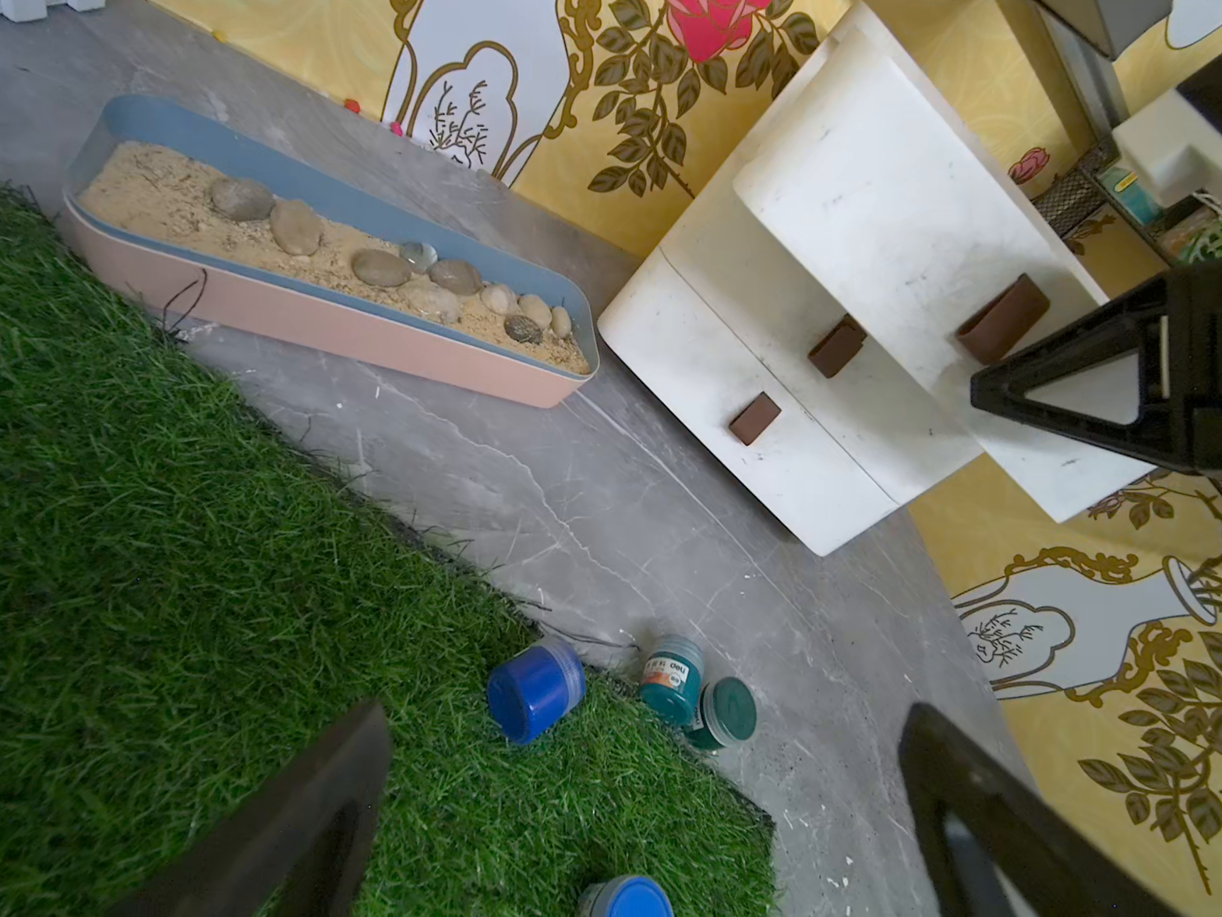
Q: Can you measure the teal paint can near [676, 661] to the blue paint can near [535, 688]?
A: 95 mm
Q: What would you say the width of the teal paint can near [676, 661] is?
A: 33 mm
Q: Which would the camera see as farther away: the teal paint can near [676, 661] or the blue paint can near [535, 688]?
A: the teal paint can
